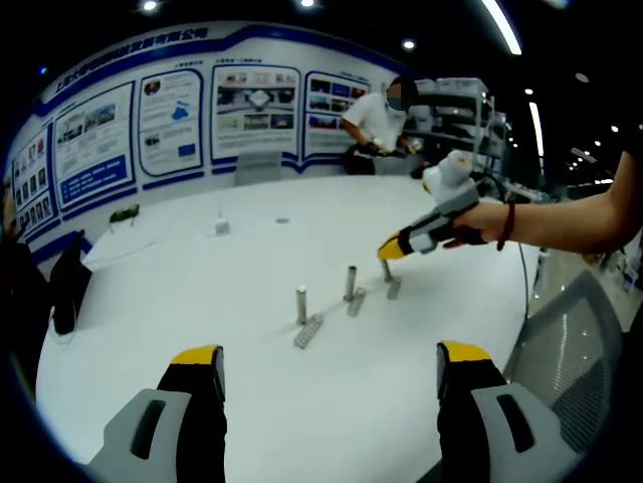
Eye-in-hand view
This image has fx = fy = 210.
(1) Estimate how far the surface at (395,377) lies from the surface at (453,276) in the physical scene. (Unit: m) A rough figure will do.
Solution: 0.27
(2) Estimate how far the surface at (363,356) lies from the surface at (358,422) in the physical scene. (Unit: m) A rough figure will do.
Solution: 0.08
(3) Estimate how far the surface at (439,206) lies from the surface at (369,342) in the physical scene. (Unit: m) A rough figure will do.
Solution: 0.20
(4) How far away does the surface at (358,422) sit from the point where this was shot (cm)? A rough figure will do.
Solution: 15
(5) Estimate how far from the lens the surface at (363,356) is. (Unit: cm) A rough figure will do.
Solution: 23
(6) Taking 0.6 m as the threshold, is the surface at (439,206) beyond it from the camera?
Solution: nope
